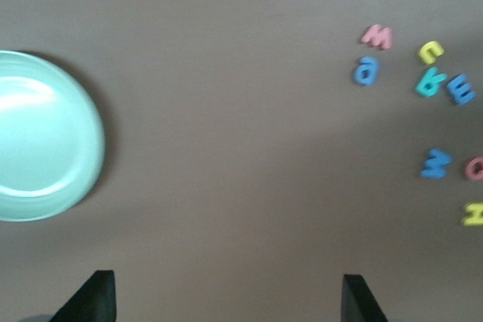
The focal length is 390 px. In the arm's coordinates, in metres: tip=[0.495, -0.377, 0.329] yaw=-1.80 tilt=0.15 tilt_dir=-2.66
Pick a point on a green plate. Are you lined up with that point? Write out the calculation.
Green plate: pixel (19, 138)
Going straight down, the gripper lands at: (220, 144)
Offset right in the image ≈ -0.239 m
Offset up in the image ≈ 0.018 m
Image right, in the arm's axes = (cos(yaw), sin(yaw)) = (cos(-1.80), sin(-1.80)) = (-0.227, -0.974)
Image up, in the arm's axes = (-sin(yaw), cos(yaw)) = (0.974, -0.227)
Move = offset right * image right + offset up * image up = -0.239 * (-0.227, -0.974) + 0.018 * (0.974, -0.227) = (0.072, 0.229) m
New position = tip + move = (0.495, -0.377) + (0.072, 0.229) = (0.567, -0.148) m
Distance to move = sqrt(0.072^2 + 0.229^2) = 0.240 m
Lined up (within 0.02 m)? 0.240 >= 0.02, so no
